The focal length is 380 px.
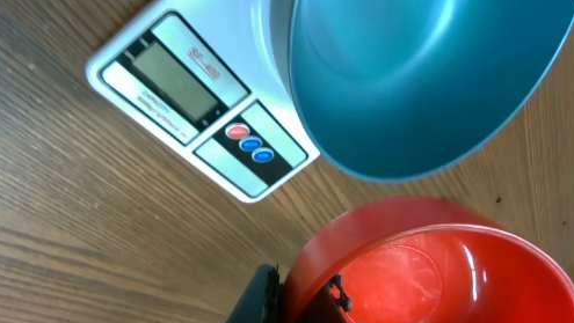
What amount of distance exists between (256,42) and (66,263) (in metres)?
0.205

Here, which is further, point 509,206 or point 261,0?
point 509,206

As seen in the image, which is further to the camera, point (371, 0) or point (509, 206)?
point (509, 206)

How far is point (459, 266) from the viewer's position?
0.111m

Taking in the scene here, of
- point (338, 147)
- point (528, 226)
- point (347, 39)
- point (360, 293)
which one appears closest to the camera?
point (360, 293)

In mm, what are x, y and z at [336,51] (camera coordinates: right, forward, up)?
(30, 225, 66)

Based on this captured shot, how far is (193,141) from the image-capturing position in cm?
24.2

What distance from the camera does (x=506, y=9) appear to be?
0.212 meters

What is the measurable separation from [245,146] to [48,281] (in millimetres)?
172

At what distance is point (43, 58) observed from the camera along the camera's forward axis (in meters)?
0.197

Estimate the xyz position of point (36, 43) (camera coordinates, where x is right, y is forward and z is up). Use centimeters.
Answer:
(-12.9, 19.3, 6.1)

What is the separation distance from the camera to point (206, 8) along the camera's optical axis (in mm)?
196

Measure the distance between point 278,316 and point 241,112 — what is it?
177 millimetres

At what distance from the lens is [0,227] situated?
236 millimetres

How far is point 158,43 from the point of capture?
0.198 metres

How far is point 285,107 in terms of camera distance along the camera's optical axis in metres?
0.248

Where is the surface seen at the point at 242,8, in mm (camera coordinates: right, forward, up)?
(-24, 202, 83)

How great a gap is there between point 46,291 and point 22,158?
0.112 meters

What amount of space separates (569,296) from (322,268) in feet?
0.218

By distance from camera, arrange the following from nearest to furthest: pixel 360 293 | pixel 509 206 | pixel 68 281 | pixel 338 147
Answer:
1. pixel 360 293
2. pixel 338 147
3. pixel 68 281
4. pixel 509 206

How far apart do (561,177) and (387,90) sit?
45.1cm

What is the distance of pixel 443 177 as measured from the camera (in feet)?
1.342

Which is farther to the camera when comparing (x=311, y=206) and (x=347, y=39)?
(x=311, y=206)
